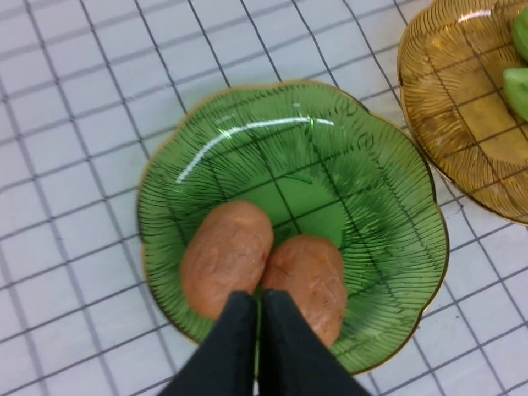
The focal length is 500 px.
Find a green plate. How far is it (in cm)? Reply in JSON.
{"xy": [282, 146], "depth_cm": 44.8}
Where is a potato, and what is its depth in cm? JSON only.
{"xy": [226, 253], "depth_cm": 35.6}
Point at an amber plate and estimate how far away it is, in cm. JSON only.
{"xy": [515, 169], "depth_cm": 46.3}
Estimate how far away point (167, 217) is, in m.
0.411
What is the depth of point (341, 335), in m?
0.405
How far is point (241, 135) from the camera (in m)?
0.440
